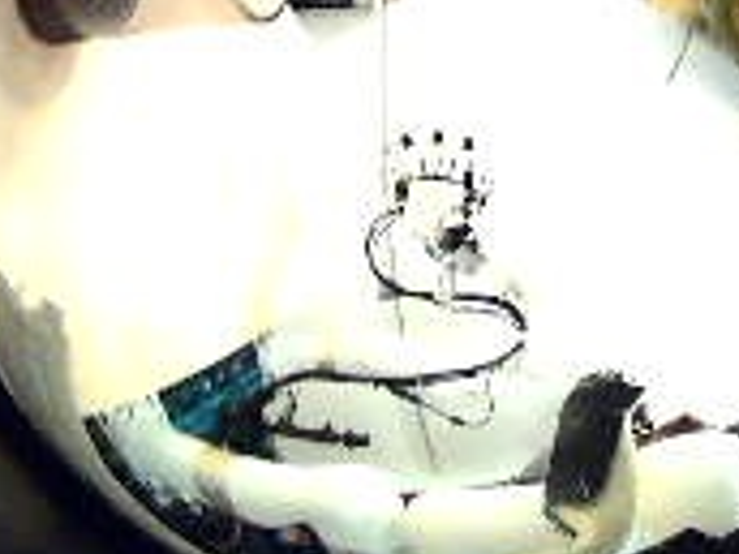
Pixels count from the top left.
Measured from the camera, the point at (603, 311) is 1.41m away.
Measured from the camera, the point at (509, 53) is 1.27m away.
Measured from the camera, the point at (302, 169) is 0.94m away.
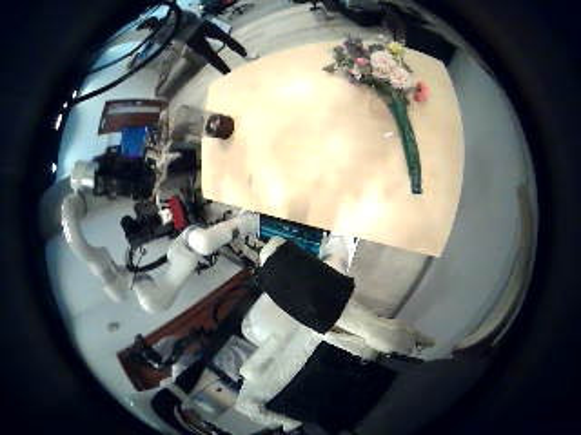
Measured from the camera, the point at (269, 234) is 0.68m away.
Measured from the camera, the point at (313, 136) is 0.42m away.
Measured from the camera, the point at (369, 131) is 0.33m away.
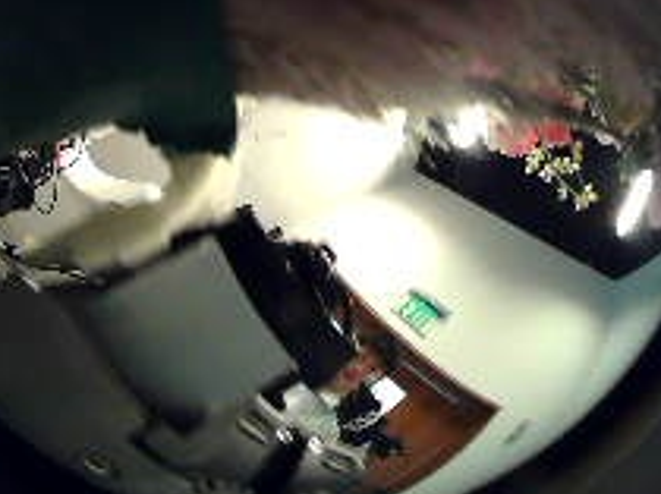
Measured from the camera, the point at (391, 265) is 1.86m away.
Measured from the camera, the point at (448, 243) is 2.01m away.
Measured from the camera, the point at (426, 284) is 1.79m away.
